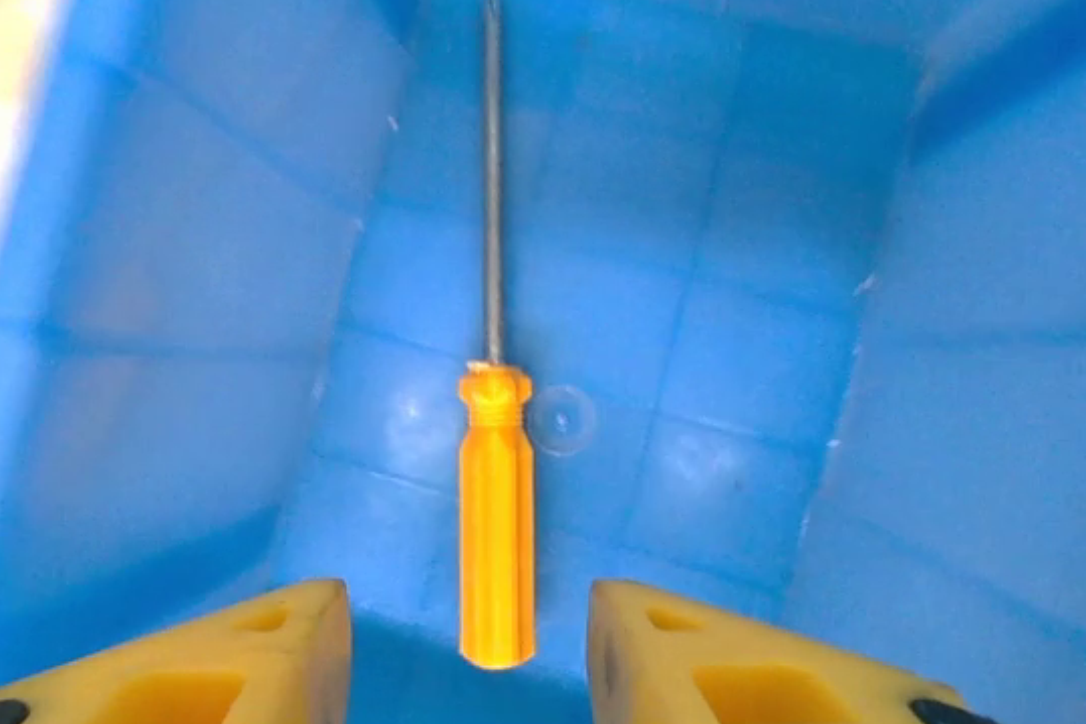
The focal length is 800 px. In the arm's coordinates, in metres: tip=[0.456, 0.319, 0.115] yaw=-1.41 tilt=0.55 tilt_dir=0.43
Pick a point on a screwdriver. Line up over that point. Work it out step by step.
Screwdriver: pixel (496, 460)
Spot straight below the gripper: (527, 501)
Offset right in the picture ≈ -0.007 m
Offset up in the picture ≈ 0.009 m
Picture right, in the arm's axes = (cos(yaw), sin(yaw)) = (cos(-1.41), sin(-1.41)) = (0.160, -0.987)
Picture up, in the arm's axes = (-sin(yaw), cos(yaw)) = (0.987, 0.160)
Move = offset right × picture right + offset up × picture up = -0.007 × (0.160, -0.987) + 0.009 × (0.987, 0.160) = (0.008, 0.008) m
Goal = tip + move = (0.456, 0.319) + (0.008, 0.008) = (0.464, 0.327) m
Length of the move = √(0.008² + 0.008²) = 0.011 m
Lined up to begin with (within 0.02 m)? 0.011 < 0.02, so yes
